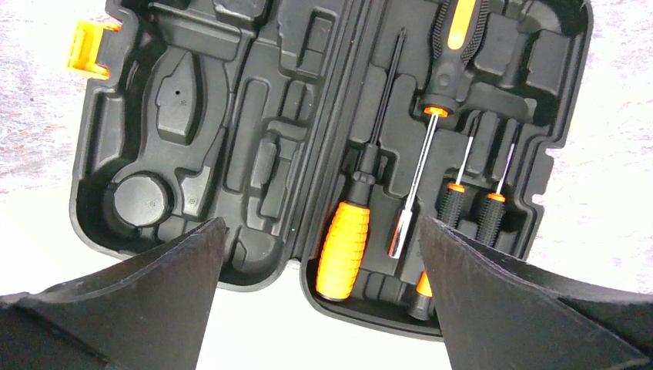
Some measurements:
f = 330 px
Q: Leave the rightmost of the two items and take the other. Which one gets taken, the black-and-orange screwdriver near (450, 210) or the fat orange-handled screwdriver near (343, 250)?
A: the fat orange-handled screwdriver
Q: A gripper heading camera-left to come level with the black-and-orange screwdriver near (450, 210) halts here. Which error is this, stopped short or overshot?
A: overshot
